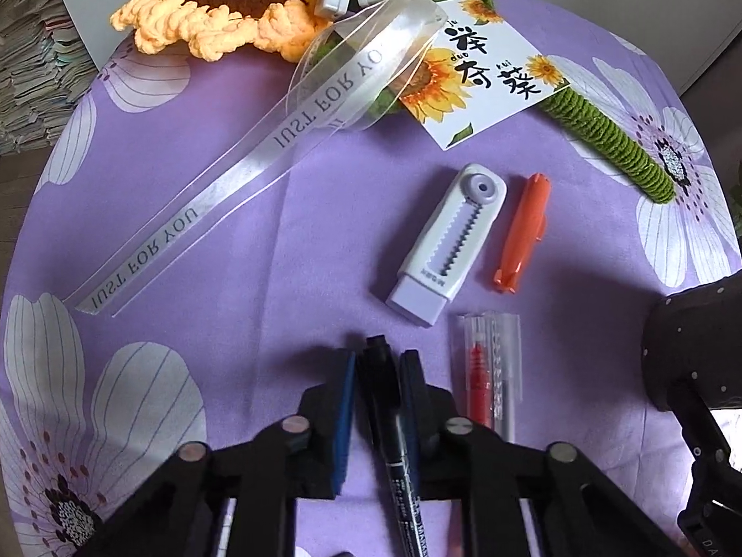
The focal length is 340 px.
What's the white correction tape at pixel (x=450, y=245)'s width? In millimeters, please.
24 mm
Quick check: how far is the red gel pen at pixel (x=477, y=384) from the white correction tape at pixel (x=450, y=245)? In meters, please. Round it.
0.06 m
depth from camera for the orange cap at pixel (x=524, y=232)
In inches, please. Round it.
6 in
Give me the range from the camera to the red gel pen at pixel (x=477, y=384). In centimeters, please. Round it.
13 cm
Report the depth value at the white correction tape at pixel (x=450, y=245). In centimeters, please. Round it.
13 cm
